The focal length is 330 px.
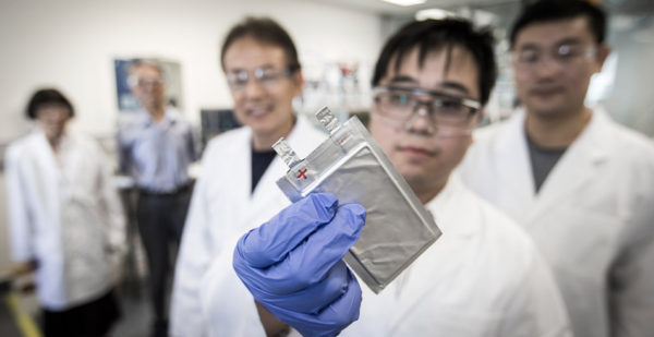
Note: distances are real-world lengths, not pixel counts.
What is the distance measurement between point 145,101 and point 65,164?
58 centimetres

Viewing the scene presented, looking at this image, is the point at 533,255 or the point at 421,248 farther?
the point at 533,255

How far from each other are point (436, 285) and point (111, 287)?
2067 millimetres

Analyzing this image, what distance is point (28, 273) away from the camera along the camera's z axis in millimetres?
1610

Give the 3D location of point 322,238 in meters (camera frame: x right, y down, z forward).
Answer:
(0.00, 0.07, 0.31)

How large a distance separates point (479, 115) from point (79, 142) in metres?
2.09

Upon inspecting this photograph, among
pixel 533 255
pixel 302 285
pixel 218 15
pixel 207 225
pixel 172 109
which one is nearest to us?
pixel 302 285

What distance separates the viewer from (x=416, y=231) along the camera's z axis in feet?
1.01

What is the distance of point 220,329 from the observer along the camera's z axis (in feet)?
1.41

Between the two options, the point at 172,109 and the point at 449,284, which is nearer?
the point at 449,284

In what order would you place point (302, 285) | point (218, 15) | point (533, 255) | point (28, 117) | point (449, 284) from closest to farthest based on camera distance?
1. point (302, 285)
2. point (449, 284)
3. point (533, 255)
4. point (218, 15)
5. point (28, 117)

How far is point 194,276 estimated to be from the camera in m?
0.93

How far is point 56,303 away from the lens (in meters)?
1.65

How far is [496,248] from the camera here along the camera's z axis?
613 millimetres

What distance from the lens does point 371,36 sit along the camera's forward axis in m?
0.64

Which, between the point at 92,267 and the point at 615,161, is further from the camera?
the point at 92,267

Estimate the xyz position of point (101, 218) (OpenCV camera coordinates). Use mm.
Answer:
(-1295, 288, 1893)

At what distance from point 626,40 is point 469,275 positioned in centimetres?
298

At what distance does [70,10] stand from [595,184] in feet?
5.92

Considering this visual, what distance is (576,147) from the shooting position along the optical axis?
103cm

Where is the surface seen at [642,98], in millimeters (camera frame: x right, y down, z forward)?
(2475, -547, 2580)

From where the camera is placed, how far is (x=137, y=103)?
2428 mm

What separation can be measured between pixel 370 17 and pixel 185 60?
2.02 meters
